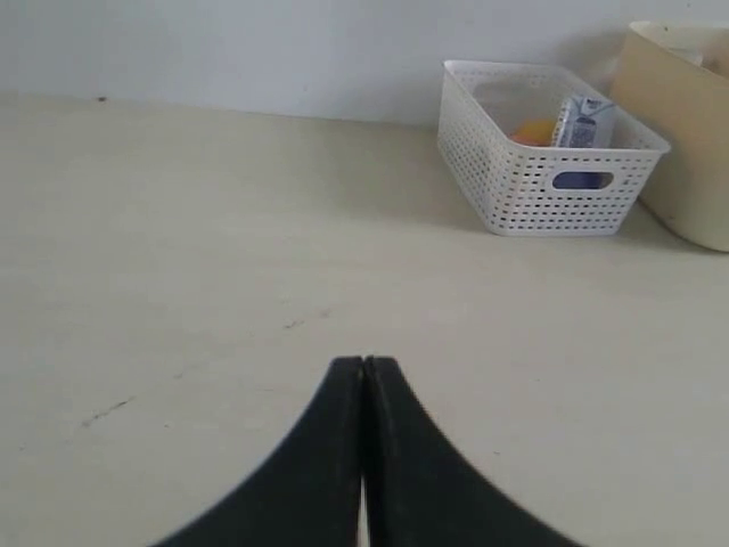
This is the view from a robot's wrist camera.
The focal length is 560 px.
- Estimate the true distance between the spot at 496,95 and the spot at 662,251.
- about 9.7 inches
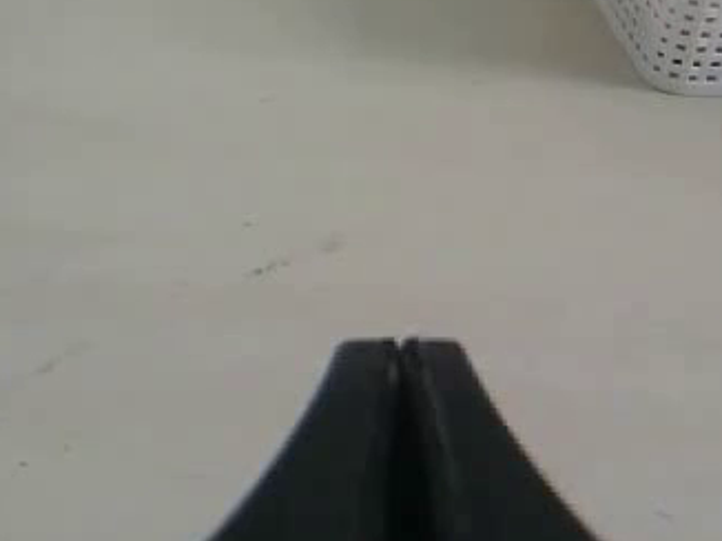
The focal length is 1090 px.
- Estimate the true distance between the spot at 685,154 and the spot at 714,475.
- about 6.4 inches
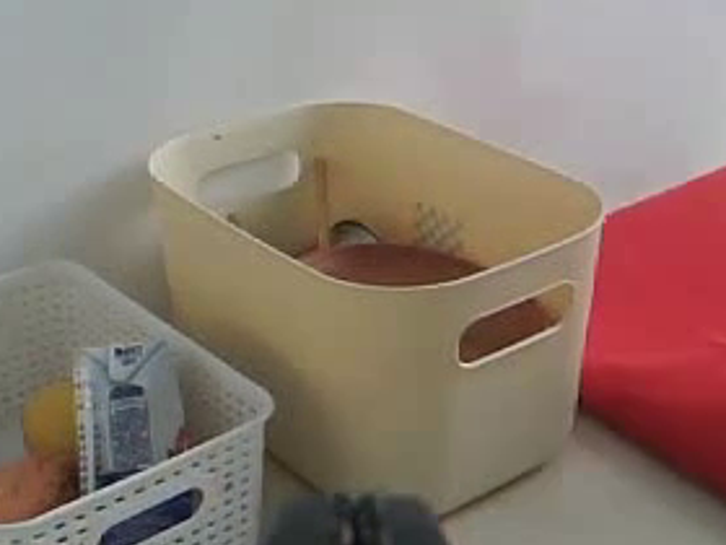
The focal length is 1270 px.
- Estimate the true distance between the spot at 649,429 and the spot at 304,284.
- about 9.0 inches
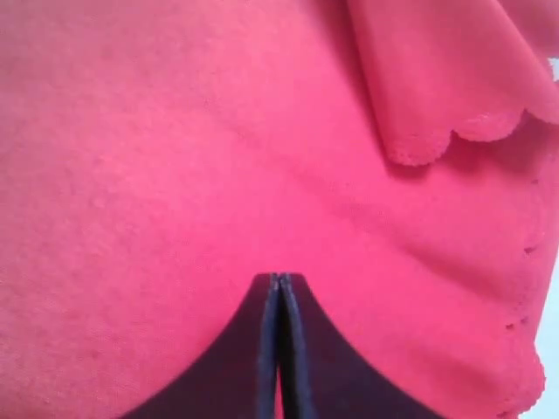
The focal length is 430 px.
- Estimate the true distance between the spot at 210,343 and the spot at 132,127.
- about 2.7 inches
